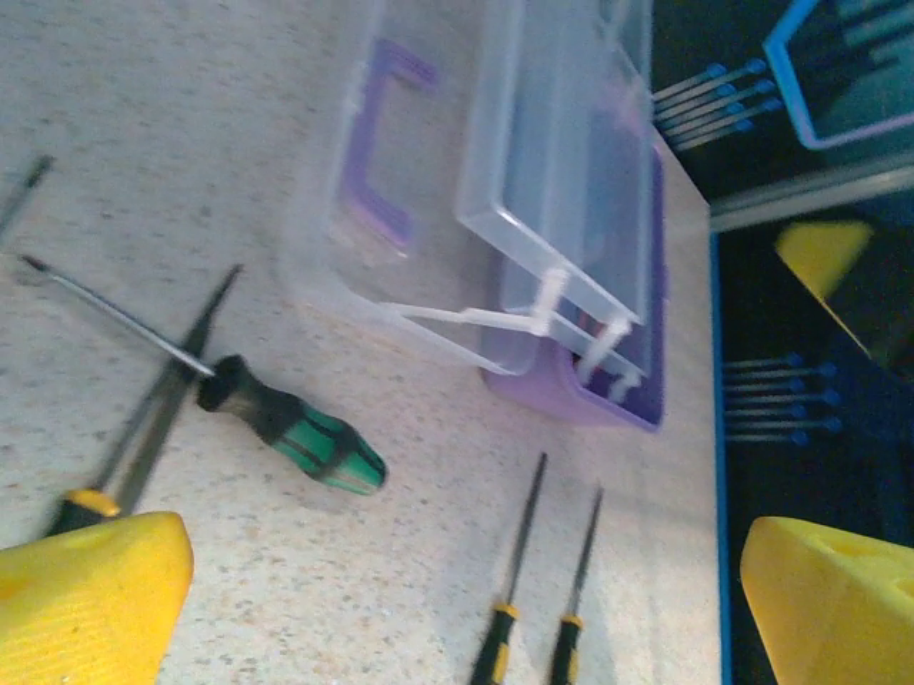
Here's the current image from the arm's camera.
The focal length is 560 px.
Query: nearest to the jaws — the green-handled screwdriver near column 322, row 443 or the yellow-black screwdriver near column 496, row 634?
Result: It's the green-handled screwdriver.
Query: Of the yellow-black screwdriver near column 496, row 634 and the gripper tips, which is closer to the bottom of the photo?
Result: The yellow-black screwdriver near column 496, row 634 is closer to the bottom edge than the gripper tips.
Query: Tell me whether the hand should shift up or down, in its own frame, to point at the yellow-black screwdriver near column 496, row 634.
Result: To aim directly at the yellow-black screwdriver near column 496, row 634, the end effector must shift, in its own frame, down.
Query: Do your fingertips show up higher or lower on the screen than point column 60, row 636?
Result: In the image, the fingertips appear higher than point column 60, row 636.
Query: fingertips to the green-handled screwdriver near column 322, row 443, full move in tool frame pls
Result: Move the gripper 2.5 inches left, 3.1 inches down and 5.1 inches forward.
